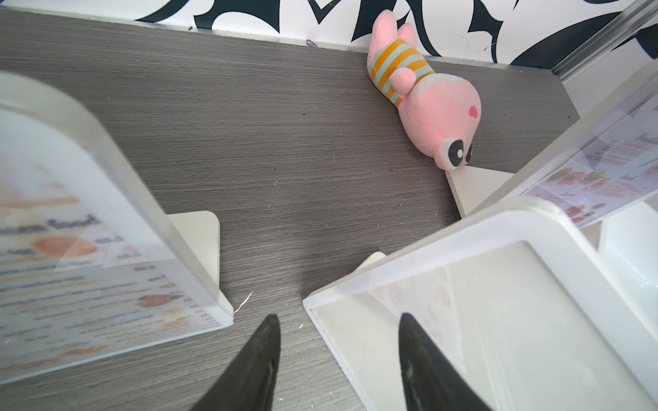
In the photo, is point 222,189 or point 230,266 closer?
point 230,266

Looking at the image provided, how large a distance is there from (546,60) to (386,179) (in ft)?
1.81

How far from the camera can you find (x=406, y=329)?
87mm

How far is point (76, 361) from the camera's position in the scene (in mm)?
175

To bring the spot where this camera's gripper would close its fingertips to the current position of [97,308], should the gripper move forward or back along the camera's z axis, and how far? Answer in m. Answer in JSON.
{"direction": "forward", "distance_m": 0.021}

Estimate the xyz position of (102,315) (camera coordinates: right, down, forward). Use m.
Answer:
(-0.126, 0.060, 0.125)

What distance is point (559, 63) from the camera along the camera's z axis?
0.55 metres

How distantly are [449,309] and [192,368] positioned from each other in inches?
8.51

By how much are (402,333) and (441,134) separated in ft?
0.81

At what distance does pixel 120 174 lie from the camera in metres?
0.06

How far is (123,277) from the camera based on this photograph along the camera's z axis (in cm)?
10.0

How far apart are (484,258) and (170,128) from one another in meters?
0.32

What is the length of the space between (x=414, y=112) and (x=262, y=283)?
0.26 metres

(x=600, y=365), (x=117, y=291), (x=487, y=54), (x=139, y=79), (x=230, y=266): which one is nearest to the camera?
(x=600, y=365)

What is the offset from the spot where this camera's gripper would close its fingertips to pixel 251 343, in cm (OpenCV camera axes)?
(-2.8, -0.5, -1.9)

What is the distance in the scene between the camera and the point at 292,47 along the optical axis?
34.8 centimetres

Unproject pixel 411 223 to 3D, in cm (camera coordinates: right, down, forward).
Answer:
(9.8, 3.1, 29.9)

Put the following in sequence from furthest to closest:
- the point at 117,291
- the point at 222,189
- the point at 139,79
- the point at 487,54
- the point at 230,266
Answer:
the point at 487,54
the point at 139,79
the point at 222,189
the point at 230,266
the point at 117,291

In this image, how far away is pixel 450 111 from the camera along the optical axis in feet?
0.89

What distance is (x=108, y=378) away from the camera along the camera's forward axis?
0.18m

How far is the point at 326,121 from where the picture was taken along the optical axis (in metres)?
0.32

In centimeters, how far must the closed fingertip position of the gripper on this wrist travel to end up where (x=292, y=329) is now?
15.3

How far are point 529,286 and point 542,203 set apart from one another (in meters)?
0.03

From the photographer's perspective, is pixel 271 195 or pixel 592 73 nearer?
pixel 271 195

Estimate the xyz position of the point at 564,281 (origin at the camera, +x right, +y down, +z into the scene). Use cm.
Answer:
(7.3, 2.5, 7.3)

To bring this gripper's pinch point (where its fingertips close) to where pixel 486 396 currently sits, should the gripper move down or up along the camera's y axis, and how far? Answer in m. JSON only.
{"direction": "down", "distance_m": 0.040}

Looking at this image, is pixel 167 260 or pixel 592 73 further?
pixel 592 73
